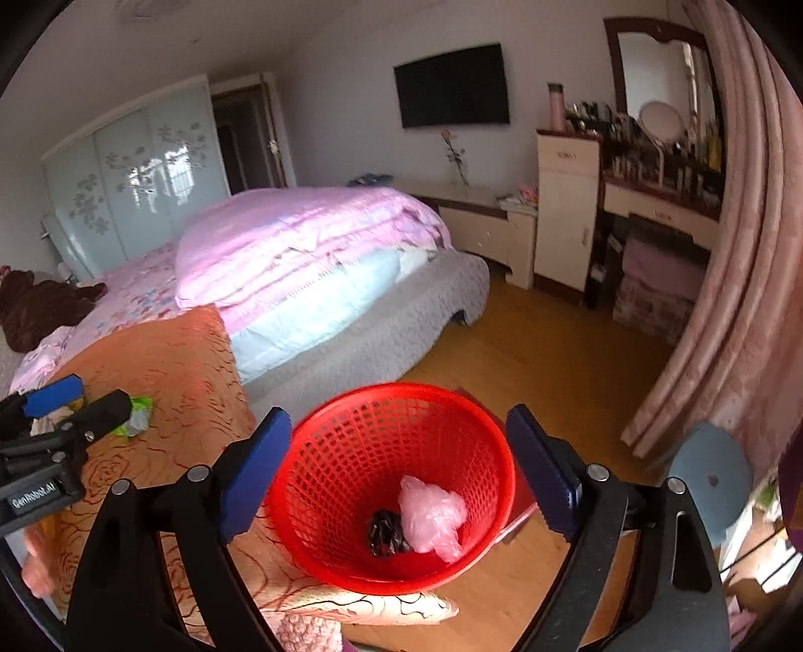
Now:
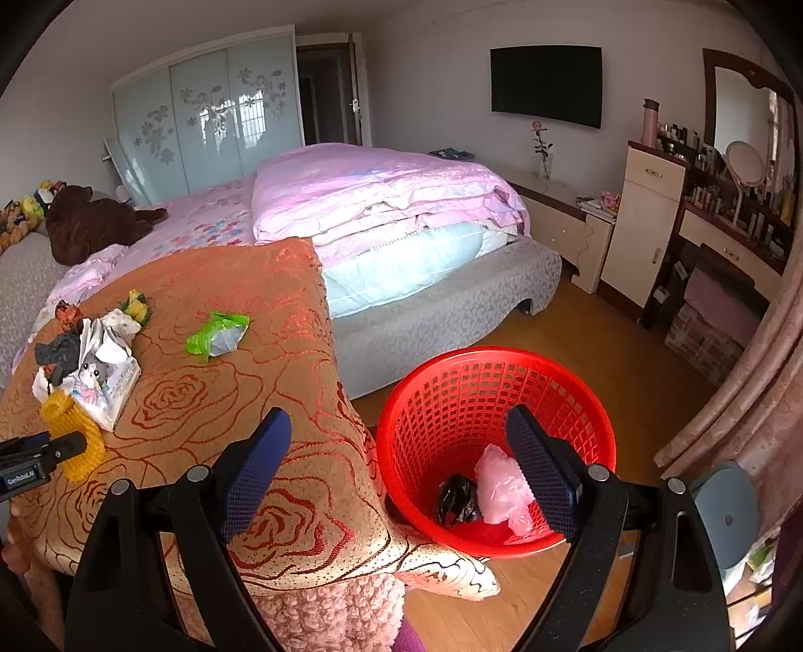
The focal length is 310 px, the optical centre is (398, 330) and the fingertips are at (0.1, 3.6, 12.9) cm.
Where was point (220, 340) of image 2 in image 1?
[135, 421]
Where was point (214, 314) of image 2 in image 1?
[131, 396]
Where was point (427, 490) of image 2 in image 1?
[359, 528]
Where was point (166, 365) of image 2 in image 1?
[101, 448]
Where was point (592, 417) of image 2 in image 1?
[489, 441]
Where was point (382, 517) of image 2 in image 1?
[265, 568]
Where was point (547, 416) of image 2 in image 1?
[451, 443]
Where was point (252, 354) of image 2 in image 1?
[159, 430]
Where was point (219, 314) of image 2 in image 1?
[133, 397]
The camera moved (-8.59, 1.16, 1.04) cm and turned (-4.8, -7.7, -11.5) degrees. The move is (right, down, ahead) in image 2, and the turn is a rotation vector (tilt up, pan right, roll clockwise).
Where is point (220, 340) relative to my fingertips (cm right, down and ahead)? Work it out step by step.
Same point in image 1: (135, 421)
Lens distortion: too large to triangulate
Depth by eye ≈ 23.7 cm
Right of the camera ≈ -15.5 cm
Down from the camera ≈ 0.8 cm
From the fingertips = (right, down, depth) - fingertips = (-15.5, 0.8, 23.7) - (0.1, 3.6, 12.9) = (-15.6, -2.8, 10.8) cm
Between the fingers? no
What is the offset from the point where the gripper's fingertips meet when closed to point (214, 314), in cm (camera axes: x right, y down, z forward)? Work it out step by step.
Same point in image 1: (131, 396)
Lens distortion: too large to triangulate
Depth by eye ≈ 26.0 cm
Right of the camera ≈ -17.8 cm
Down from the camera ≈ -1.6 cm
From the fingertips = (right, down, depth) - fingertips = (-17.8, -1.6, 26.0) - (0.1, 3.6, 12.9) = (-17.9, -5.2, 13.1) cm
Between the fingers? no
